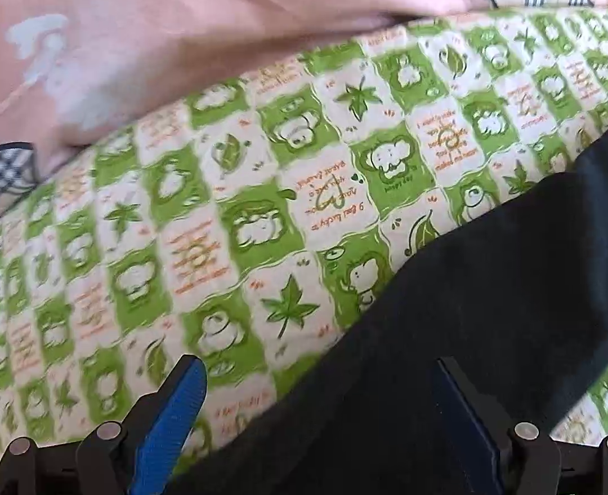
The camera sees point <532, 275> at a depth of 16.8 cm.
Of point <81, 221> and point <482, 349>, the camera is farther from point <81, 221>.
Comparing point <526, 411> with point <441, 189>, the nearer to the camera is point <526, 411>.
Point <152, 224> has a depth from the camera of 20.4 cm.
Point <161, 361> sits 18.2 cm from the camera.
